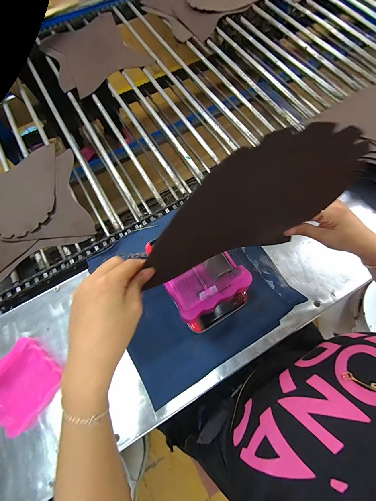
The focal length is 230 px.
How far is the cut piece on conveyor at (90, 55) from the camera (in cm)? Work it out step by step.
Edges: (65, 92), (145, 53)
Physical size ≈ 27.8 cm
Size in the image = √((145 − 65)² + (92 − 53)²) = 89 px
Depth = focal length × physical size / size in the image = 230 × 27.8 / 89 = 71.8 cm
